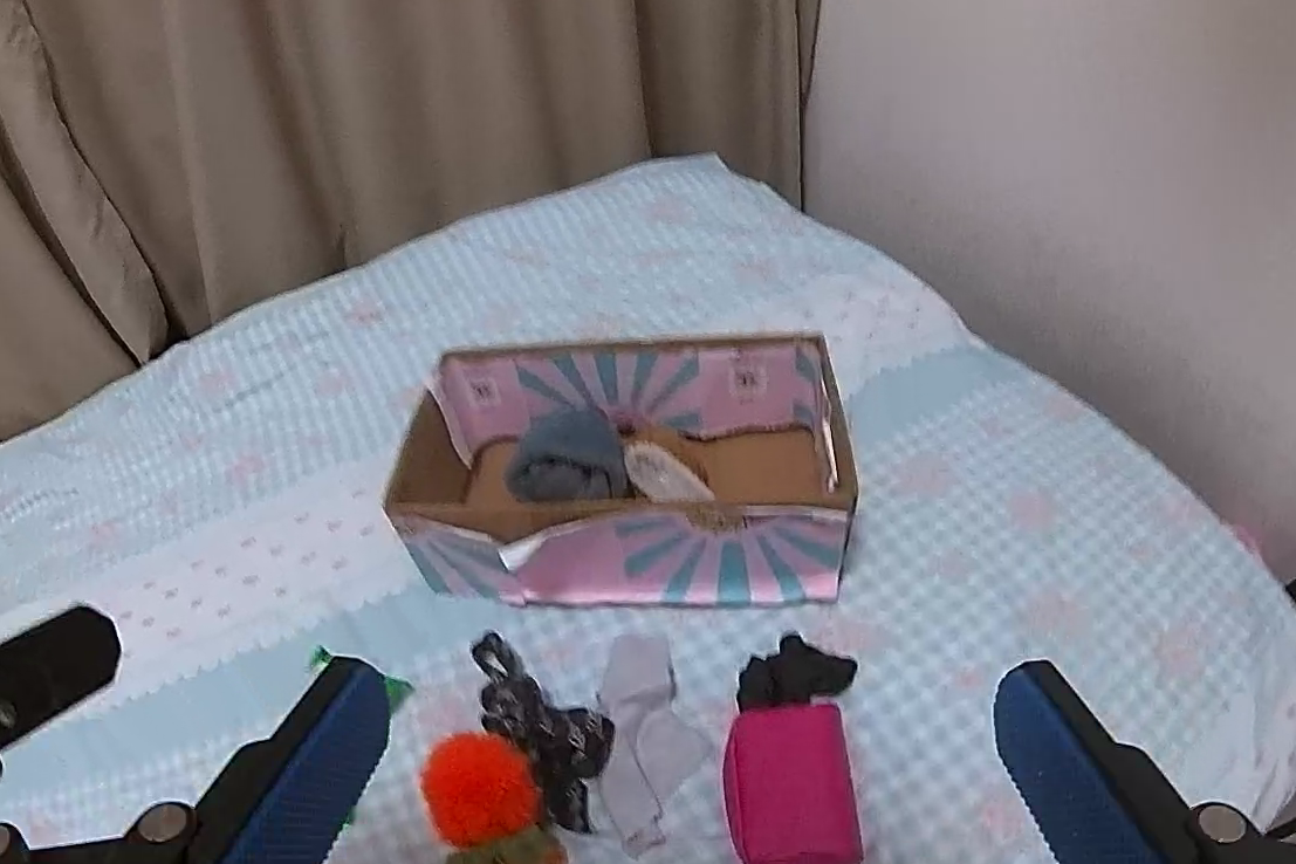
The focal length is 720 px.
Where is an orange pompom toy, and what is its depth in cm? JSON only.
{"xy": [482, 788], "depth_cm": 35.4}
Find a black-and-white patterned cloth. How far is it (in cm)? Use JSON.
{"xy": [541, 724], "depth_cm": 40.1}
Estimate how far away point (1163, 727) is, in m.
0.38
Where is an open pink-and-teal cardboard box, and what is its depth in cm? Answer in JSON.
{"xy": [640, 571], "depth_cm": 48.5}
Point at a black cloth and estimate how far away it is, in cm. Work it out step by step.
Position in the image: (799, 671)
Edge pixels: (737, 678), (853, 659)
Span in pixels = √((853 − 737)² + (678 − 659)²) = 118 px
Physical span ≈ 7.3 cm
Depth = focal length × physical span ÷ span in pixels = 720 × 7.3 ÷ 118 = 44.5 cm
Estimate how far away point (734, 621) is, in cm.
49.0
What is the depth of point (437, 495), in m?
0.53
